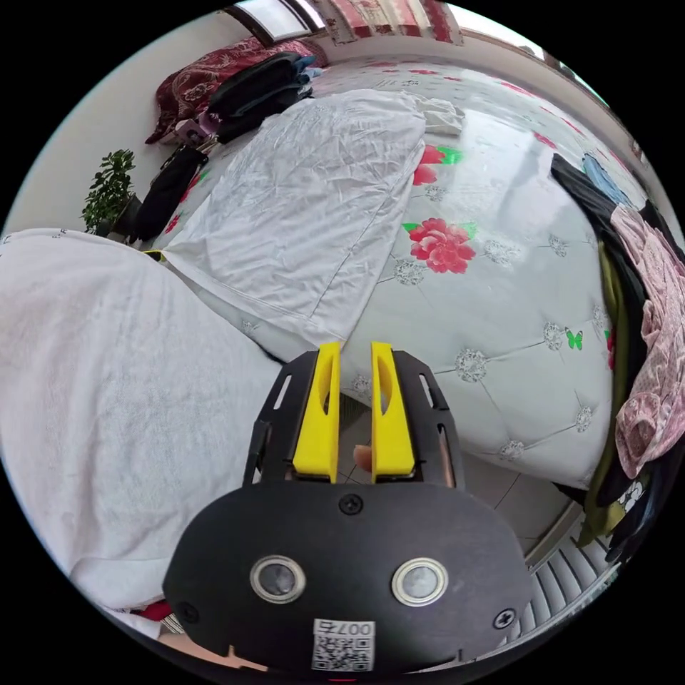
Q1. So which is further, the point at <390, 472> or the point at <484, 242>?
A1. The point at <484, 242>.

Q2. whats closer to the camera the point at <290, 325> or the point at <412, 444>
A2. The point at <412, 444>.

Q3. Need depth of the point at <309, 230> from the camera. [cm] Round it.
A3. ~26 cm.

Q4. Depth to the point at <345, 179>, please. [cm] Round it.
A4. ~25 cm.

